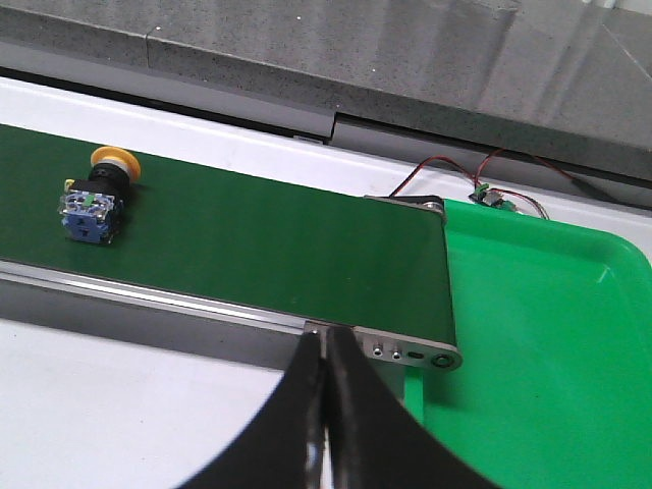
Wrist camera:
What's the range from the camera to the spot at pixel <303, 342> in m? Format: JSON
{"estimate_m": 0.105}
Camera-to-spot at pixel <136, 78> range in m? Format: JSON
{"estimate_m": 0.605}
Distance of the spot at pixel <205, 372> from the lens in m? Format: JSON
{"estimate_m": 0.382}
